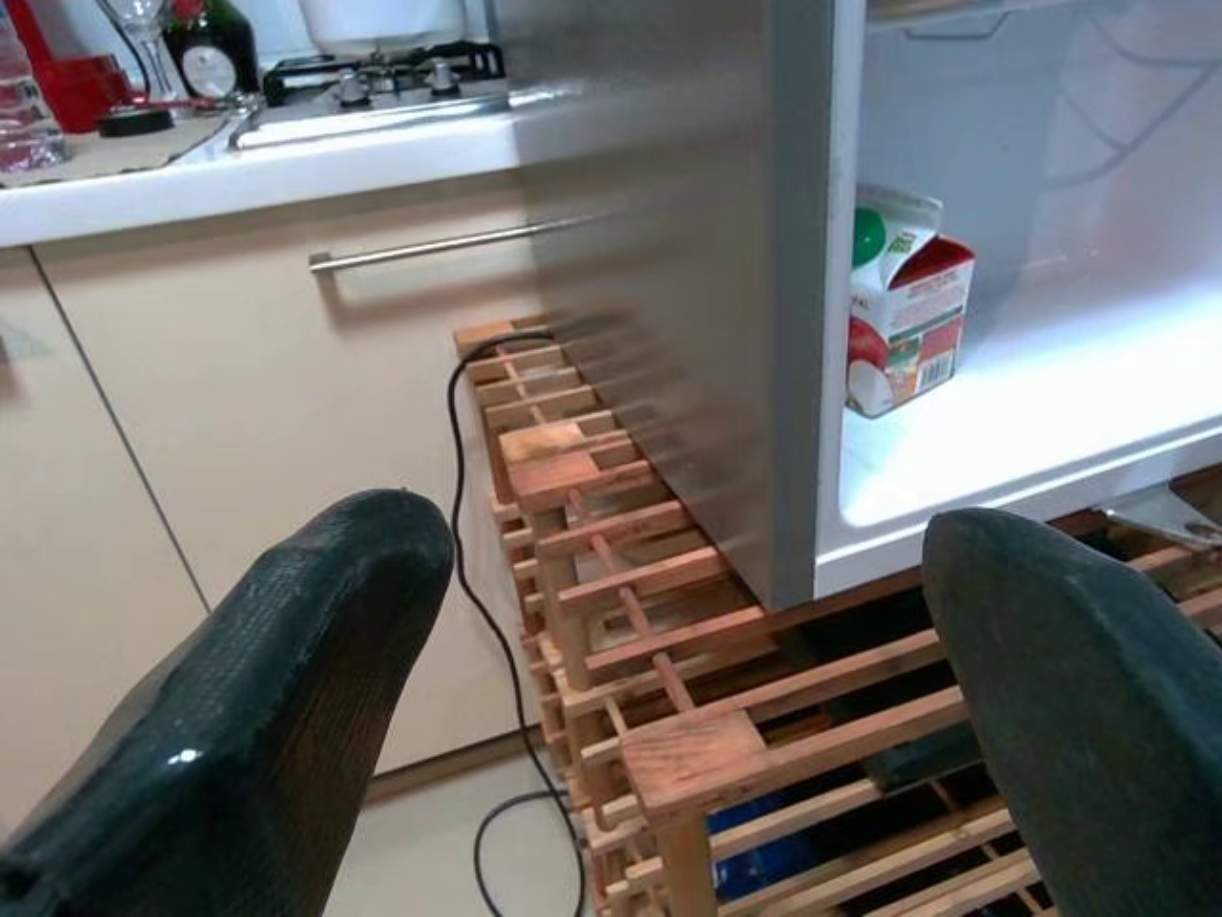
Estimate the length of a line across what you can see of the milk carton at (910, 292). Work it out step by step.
Actual size ≈ 10.4 cm
Opposite edges: (901, 403), (919, 197)
Size in the image = √((919 - 901)² + (403 - 197)²) = 207 px
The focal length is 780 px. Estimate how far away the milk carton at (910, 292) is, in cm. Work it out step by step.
Depth = focal length · actual size / size in the image = 780 · 10.4 / 207 = 39.2 cm
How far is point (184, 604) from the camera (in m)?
0.73
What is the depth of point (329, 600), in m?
0.07
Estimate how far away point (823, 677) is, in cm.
31.7
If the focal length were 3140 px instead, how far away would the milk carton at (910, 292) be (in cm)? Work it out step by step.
Depth = focal length · actual size / size in the image = 3140 · 10.4 / 207 = 157.8 cm
